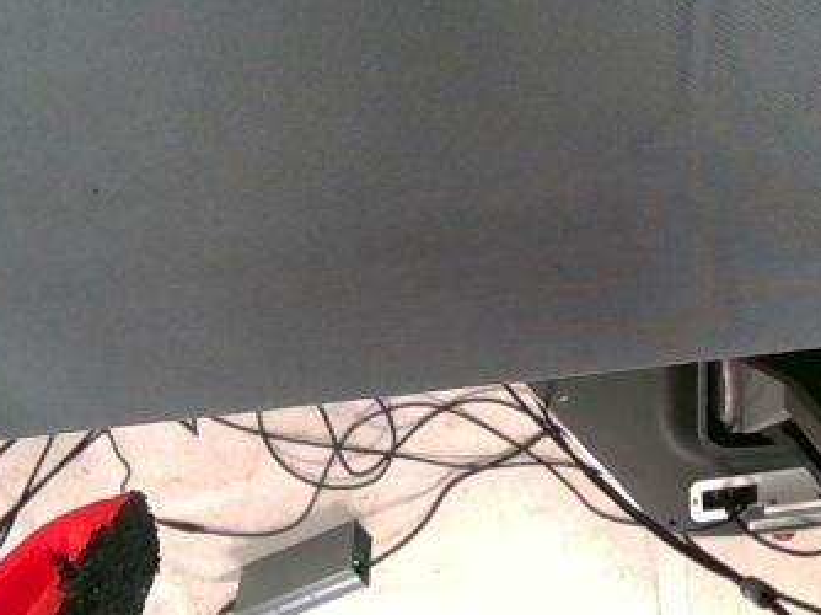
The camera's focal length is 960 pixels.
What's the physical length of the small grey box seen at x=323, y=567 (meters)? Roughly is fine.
0.22 m

